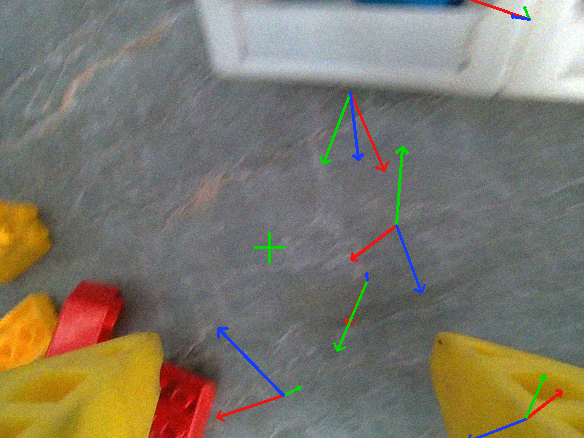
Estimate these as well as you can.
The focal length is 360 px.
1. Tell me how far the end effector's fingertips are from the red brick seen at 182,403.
98 mm.
